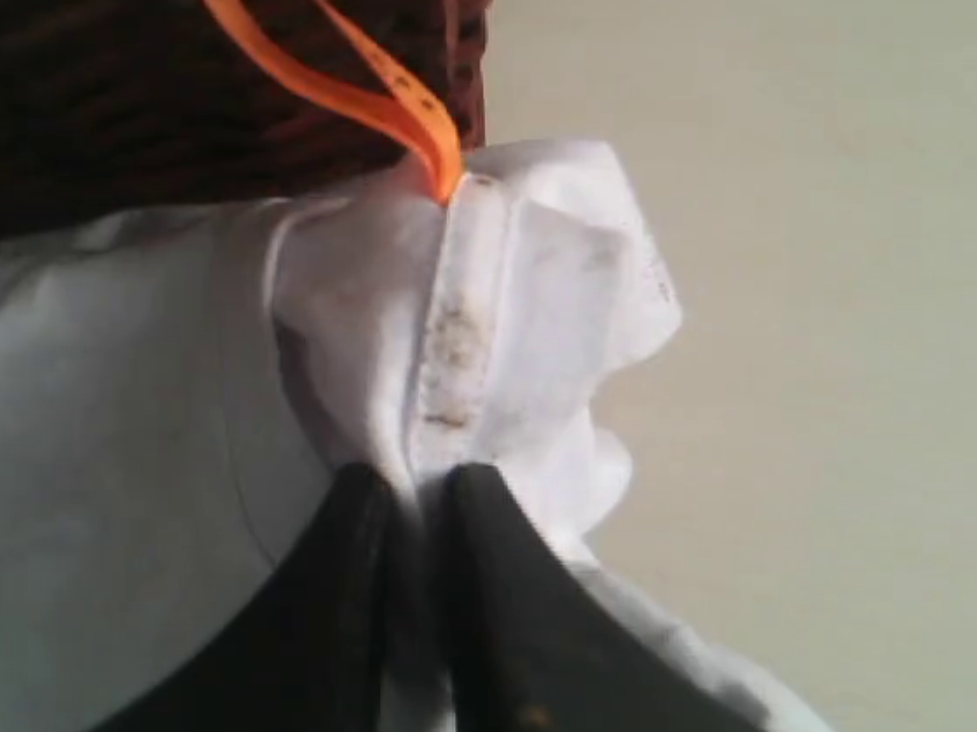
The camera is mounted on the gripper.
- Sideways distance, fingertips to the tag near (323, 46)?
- 1.7 centimetres to the left.
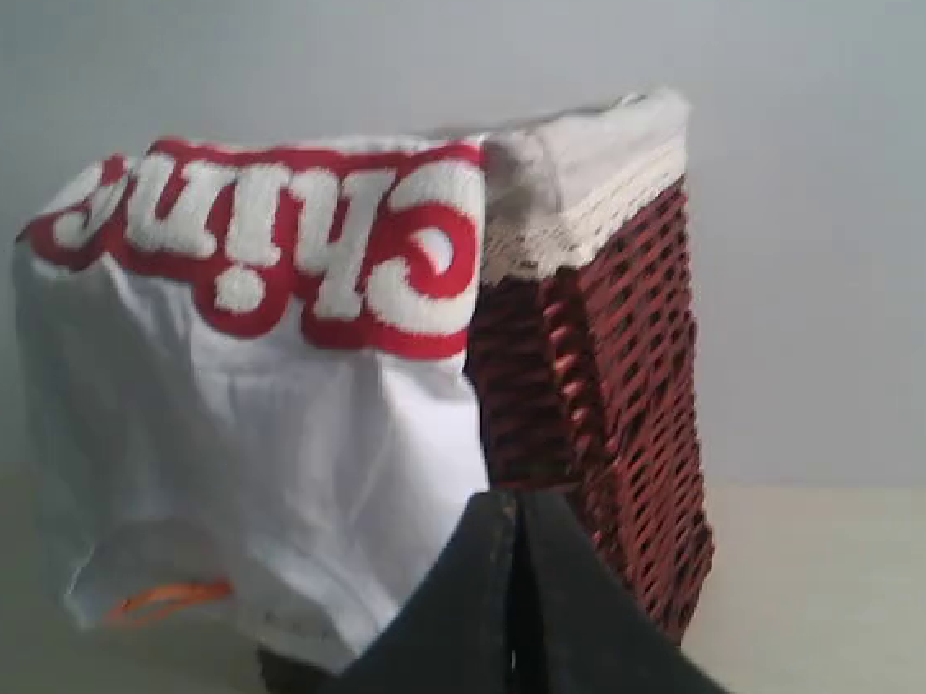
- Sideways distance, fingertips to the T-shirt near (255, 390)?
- 10.1 centimetres to the left.
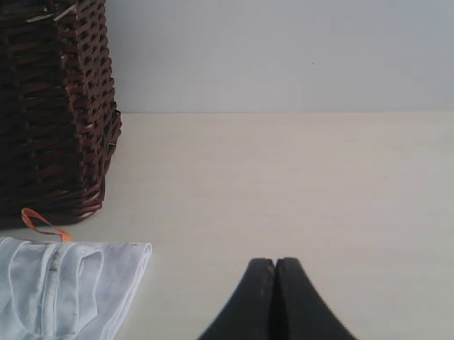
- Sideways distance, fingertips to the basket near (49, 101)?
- 18.9 centimetres to the left.
